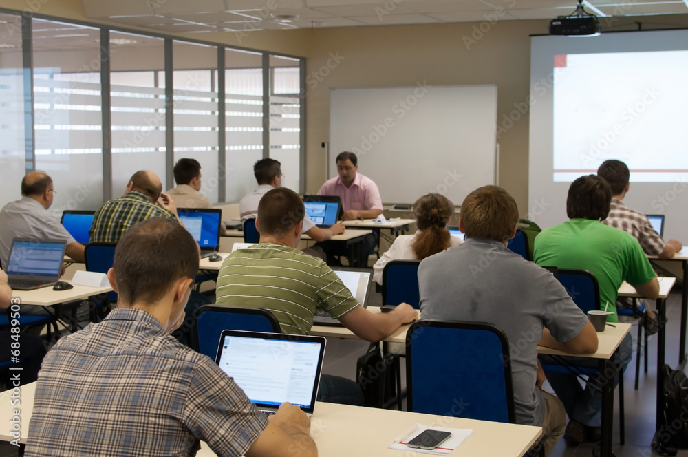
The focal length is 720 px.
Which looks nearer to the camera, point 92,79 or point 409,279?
point 409,279

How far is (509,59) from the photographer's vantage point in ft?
28.5

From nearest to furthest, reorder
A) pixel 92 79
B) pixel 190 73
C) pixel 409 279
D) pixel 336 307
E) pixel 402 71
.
pixel 336 307
pixel 409 279
pixel 92 79
pixel 190 73
pixel 402 71

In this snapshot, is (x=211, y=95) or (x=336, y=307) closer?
(x=336, y=307)

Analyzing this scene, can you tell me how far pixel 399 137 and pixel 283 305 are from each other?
21.8 feet

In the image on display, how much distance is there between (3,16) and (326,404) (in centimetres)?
488

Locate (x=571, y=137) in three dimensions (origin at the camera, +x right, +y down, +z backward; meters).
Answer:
(2.51, -1.00, -7.92)

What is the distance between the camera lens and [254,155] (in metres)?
8.91

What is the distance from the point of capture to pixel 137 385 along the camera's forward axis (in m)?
1.30

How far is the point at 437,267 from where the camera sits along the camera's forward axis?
261 cm

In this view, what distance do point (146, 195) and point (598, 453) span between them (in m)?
3.26

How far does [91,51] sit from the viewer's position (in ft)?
21.6

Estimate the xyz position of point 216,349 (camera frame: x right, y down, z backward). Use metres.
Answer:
(-0.46, 0.44, -2.61)

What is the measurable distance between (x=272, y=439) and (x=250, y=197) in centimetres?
538

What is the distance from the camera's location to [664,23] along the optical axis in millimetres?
7793

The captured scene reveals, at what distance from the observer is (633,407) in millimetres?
4184

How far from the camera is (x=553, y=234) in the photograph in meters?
3.64

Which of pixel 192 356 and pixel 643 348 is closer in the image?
pixel 192 356

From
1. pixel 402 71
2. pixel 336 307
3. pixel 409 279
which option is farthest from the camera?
pixel 402 71

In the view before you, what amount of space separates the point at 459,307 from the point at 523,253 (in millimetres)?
3072

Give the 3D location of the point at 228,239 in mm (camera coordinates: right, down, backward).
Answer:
(-1310, 121, -8109)

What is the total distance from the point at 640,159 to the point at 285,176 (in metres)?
4.37

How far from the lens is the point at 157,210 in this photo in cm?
475
